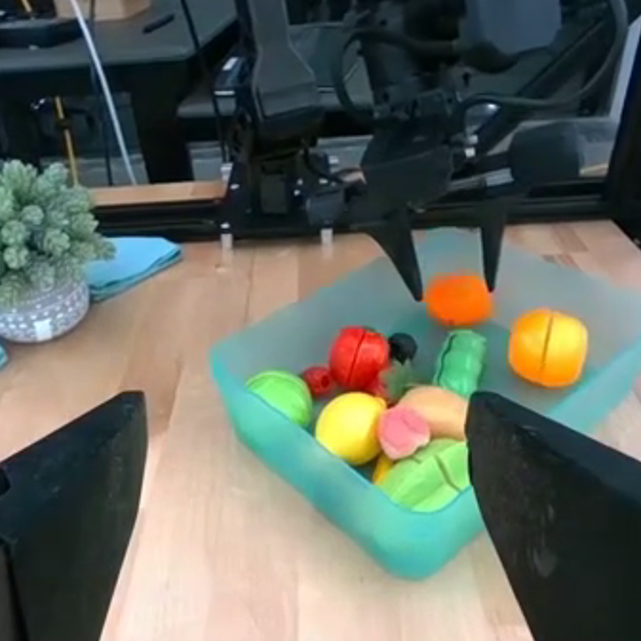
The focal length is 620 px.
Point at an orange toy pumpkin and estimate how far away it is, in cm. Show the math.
Position in the image: (550, 337)
Edge pixels: (538, 385), (556, 313)
Size in the image = sqrt((556 - 538)**2 + (385 - 313)**2) = 74 px
Actual size ~ 5.1 cm
Depth = focal length * actual size / size in the image = 620 * 5.1 / 74 = 42.7 cm
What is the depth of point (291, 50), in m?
0.58
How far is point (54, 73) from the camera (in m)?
0.93
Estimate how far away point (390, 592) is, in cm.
32.1
